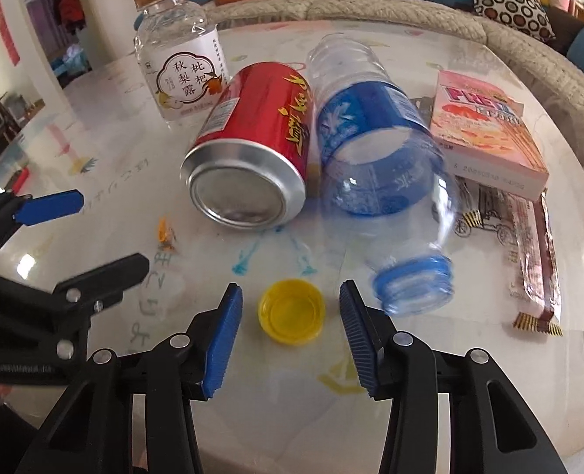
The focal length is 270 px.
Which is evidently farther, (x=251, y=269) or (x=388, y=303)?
(x=251, y=269)

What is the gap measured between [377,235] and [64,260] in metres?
0.234

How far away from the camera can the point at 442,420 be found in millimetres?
88

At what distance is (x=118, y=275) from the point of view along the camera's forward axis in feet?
0.346

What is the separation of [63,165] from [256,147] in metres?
0.330

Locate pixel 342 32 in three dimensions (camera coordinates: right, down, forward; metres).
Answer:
(0.091, -0.361, 0.369)

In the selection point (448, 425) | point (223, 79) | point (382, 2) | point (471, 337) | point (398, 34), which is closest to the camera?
point (448, 425)

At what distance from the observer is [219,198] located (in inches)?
5.01

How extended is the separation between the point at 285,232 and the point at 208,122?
74mm

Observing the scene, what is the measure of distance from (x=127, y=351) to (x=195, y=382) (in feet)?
0.311

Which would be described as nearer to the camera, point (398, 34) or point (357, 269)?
point (357, 269)

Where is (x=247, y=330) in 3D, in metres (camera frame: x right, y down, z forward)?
(-0.022, 0.046, 0.126)

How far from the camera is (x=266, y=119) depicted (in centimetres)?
11.6

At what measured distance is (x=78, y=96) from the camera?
1.490 feet

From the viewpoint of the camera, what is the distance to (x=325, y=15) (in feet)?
2.597

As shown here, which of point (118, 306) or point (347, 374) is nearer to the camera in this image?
point (347, 374)

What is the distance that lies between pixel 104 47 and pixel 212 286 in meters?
3.616

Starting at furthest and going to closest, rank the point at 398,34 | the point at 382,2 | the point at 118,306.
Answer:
1. the point at 382,2
2. the point at 398,34
3. the point at 118,306

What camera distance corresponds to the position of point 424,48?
31.3 cm

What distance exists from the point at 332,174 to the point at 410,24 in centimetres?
108.7

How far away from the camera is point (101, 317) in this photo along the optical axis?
135 millimetres

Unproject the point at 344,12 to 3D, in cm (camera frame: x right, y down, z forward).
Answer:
(20.7, -87.2, 76.2)

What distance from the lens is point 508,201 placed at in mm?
142
